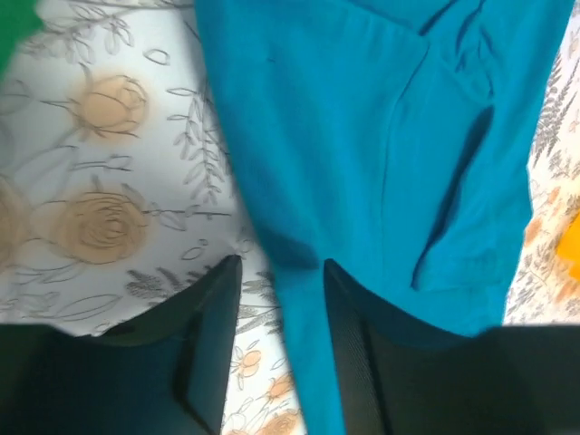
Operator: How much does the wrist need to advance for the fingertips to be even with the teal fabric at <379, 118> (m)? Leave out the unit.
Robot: 0.052
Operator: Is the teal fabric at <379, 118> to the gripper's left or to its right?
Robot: right
